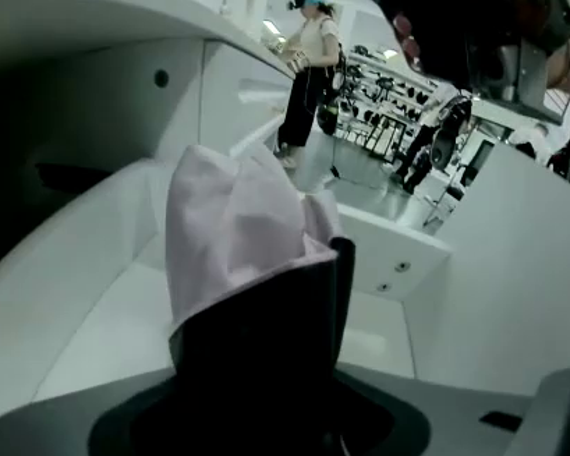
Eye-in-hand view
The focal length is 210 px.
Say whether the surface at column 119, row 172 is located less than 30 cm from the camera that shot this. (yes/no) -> yes
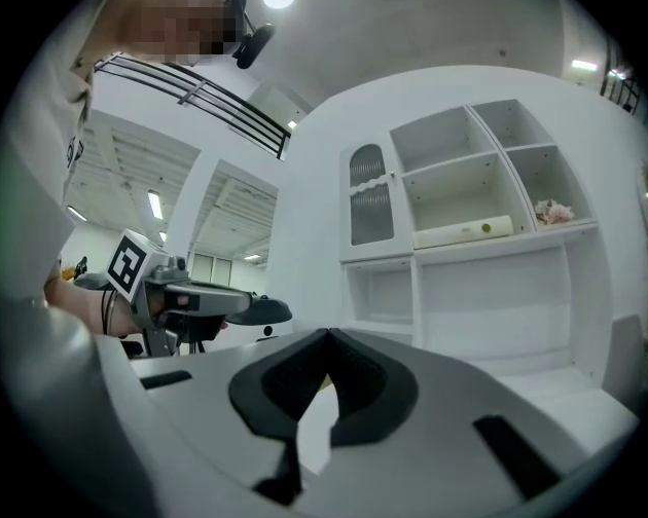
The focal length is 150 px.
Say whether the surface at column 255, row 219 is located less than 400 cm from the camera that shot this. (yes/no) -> yes
